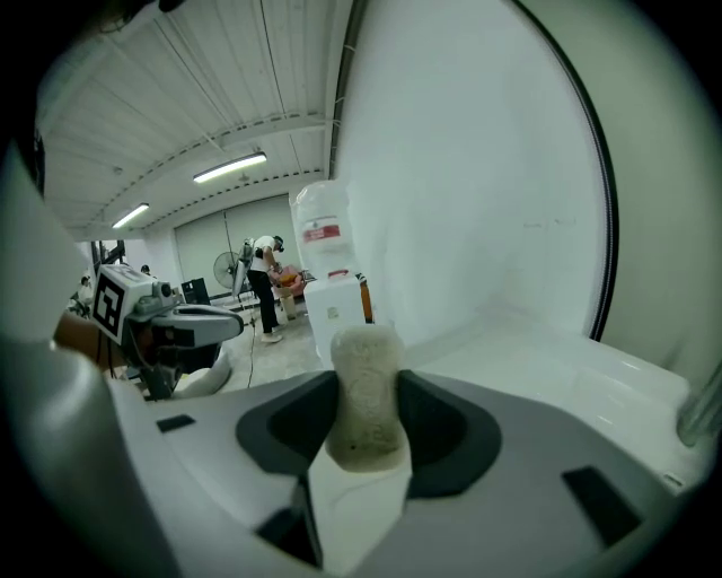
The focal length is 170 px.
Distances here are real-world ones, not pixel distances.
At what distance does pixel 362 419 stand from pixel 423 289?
2.346 ft

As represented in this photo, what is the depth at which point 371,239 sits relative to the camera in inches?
57.11

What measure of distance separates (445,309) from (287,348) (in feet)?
6.25

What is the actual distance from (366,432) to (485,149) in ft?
1.81

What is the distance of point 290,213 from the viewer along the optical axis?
12.024ft

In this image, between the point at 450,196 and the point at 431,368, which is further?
the point at 450,196

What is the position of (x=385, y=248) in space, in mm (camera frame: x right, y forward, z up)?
(152, 1164, 273)

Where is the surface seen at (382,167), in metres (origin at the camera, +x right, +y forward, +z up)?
(0.117, 0.900, 0.727)

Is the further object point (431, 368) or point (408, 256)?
point (408, 256)

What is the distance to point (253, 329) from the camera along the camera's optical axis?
2566mm

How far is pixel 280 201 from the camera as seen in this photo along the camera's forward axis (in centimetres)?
354.5

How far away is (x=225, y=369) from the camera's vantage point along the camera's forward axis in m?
1.37

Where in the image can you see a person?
[265, 285]

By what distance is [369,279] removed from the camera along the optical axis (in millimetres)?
1807

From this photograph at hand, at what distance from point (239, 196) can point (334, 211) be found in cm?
414.0

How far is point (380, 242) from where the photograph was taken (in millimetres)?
1229

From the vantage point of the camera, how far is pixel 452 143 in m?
0.37

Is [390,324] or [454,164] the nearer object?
[454,164]
